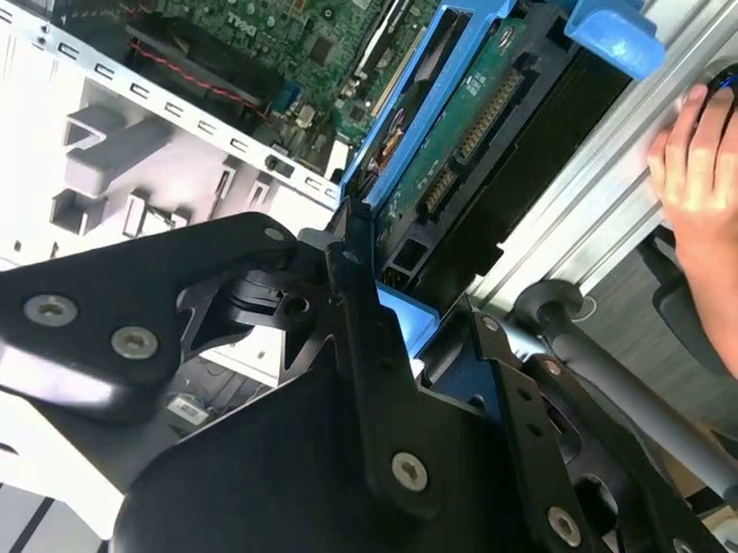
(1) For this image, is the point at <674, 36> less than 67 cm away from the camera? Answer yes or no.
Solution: yes
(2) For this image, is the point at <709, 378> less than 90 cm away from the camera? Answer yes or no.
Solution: no
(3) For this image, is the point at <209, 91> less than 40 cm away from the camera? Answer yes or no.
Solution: yes
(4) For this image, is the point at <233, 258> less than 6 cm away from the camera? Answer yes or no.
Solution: no
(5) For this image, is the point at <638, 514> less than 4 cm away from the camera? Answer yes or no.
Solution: no
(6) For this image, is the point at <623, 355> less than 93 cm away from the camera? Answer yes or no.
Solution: no
